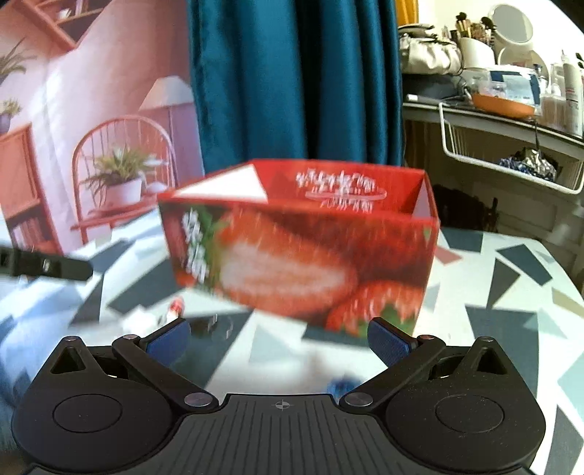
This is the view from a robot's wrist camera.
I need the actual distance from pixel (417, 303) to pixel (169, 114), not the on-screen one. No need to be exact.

~40 in.

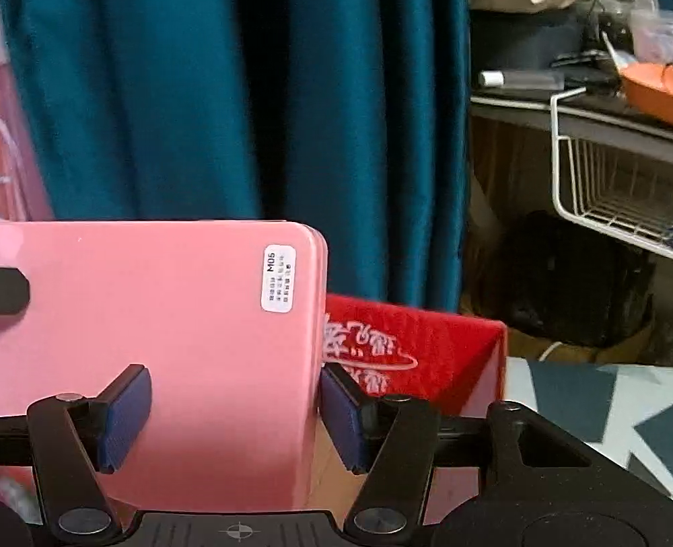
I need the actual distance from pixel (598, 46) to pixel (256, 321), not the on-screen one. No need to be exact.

~25 in.

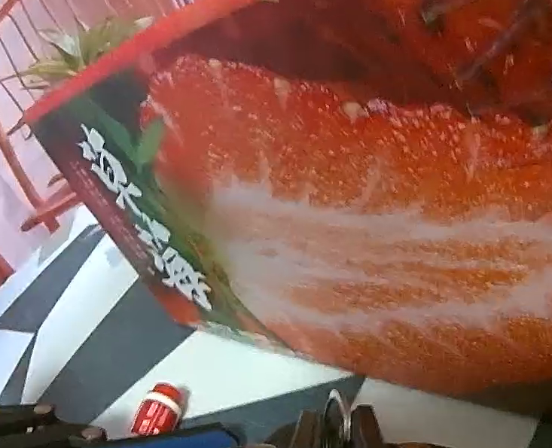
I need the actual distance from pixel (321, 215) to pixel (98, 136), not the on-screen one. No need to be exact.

~4 in.

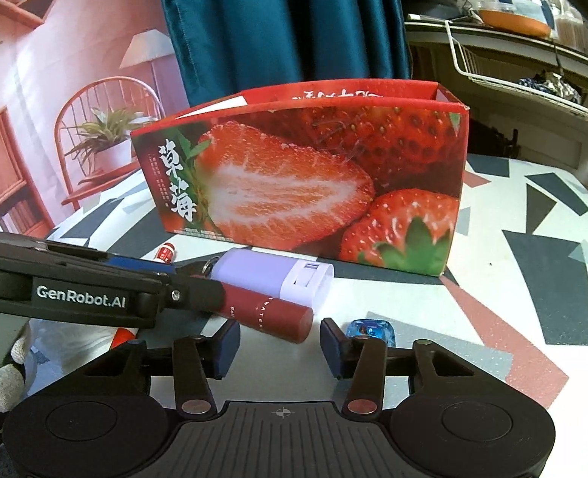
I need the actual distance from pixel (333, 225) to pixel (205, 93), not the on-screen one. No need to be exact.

~19 in.

